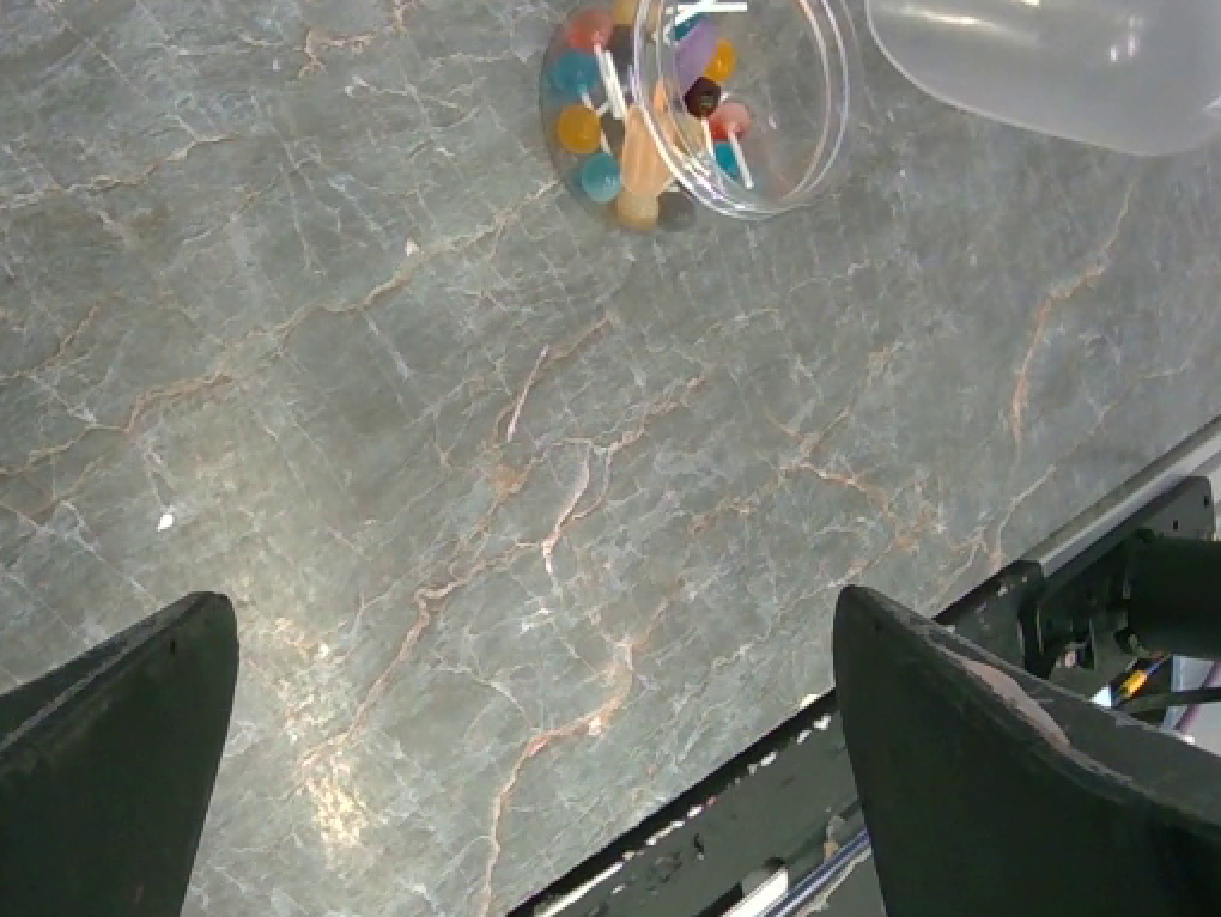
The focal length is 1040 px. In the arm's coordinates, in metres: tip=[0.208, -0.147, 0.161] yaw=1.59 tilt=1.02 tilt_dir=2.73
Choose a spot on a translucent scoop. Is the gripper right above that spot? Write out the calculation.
Translucent scoop: at (1100, 29)
Where the gripper would land: (213, 554)
Gap right in the picture ≈ 0.212 m
Gap up in the picture ≈ 0.144 m
Picture right, in the arm's axes = (cos(yaw), sin(yaw)) = (cos(1.59), sin(1.59)) = (-0.019, 1.000)
Picture up, in the arm's axes = (-sin(yaw), cos(yaw)) = (-1.000, -0.019)
Move = gap right × picture right + gap up × picture up = 0.212 × (-0.019, 1.000) + 0.144 × (-1.000, -0.019) = (-0.148, 0.209) m
New position = tip + move = (0.208, -0.147) + (-0.148, 0.209) = (0.060, 0.062) m
Length of the move = √((-0.148)² + 0.209²) = 0.256 m
Lined up (within 0.02 m)? 0.256 ≥ 0.02, so no
